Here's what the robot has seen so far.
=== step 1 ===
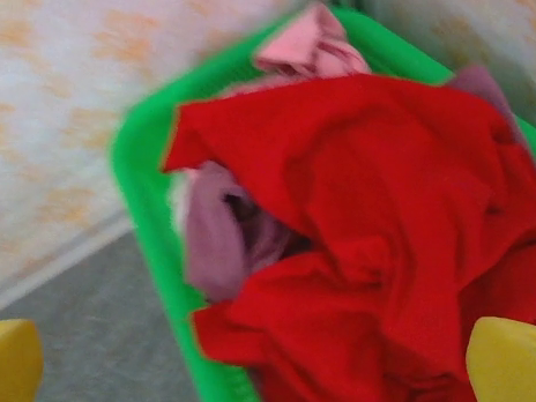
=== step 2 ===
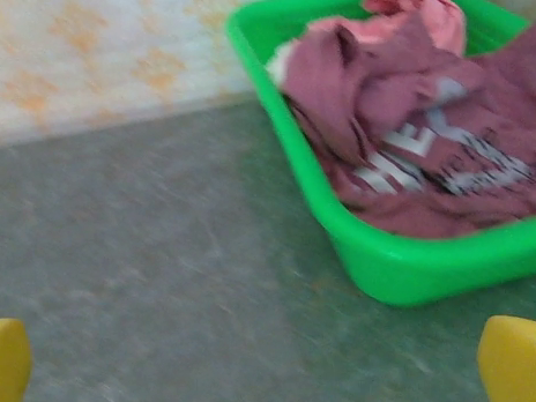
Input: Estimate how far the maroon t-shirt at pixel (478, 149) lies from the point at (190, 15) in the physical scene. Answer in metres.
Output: The point at (190, 15) and the maroon t-shirt at pixel (478, 149) sit about 0.318 m from each other.
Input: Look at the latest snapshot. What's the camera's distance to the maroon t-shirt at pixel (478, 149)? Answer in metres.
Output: The maroon t-shirt at pixel (478, 149) appears at a camera distance of 0.332 m.
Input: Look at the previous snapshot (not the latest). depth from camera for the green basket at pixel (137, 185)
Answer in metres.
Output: The depth at the green basket at pixel (137, 185) is 0.369 m.
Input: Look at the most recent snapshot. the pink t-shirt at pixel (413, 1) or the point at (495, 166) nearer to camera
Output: Weighing the pink t-shirt at pixel (413, 1) against the point at (495, 166) for camera distance, the nearer is the point at (495, 166).
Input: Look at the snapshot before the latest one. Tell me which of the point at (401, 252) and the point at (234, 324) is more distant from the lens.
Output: Out of the point at (401, 252) and the point at (234, 324), the one further from the camera is the point at (234, 324).
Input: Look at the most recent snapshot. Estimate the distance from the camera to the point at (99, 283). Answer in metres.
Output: Seen from the camera, the point at (99, 283) lies at a depth of 0.332 m.
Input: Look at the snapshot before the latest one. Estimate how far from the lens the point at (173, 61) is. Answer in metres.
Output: The point at (173, 61) is at a depth of 0.407 m.
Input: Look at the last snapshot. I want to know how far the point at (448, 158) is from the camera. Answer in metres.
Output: The distance from the camera to the point at (448, 158) is 0.325 m.
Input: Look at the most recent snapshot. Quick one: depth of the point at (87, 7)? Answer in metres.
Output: The point at (87, 7) lies at roughly 0.437 m from the camera.
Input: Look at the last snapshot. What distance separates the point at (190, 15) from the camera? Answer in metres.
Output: The camera's distance to the point at (190, 15) comes out to 0.470 m.
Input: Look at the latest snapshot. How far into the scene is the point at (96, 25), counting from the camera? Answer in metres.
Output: The estimated depth of the point at (96, 25) from the camera is 0.451 m.
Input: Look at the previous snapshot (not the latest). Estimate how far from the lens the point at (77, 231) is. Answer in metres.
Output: The point at (77, 231) lies at roughly 0.478 m from the camera.
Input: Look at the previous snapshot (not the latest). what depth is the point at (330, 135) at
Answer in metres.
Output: Looking through the camera, the point at (330, 135) is about 0.300 m away.
